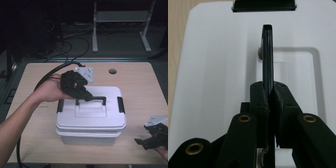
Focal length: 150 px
0.18 m: is the handle @ [267, 52] farther than that from the camera? no
0.5 m: is pixel [199, 47] farther than that from the camera? no
0.3 m: is the lid @ [211, 70] farther than that from the camera? no
0.1 m: is pixel [319, 135] farther than that from the camera? no
0.16 m: is pixel [232, 60] farther than that from the camera? yes
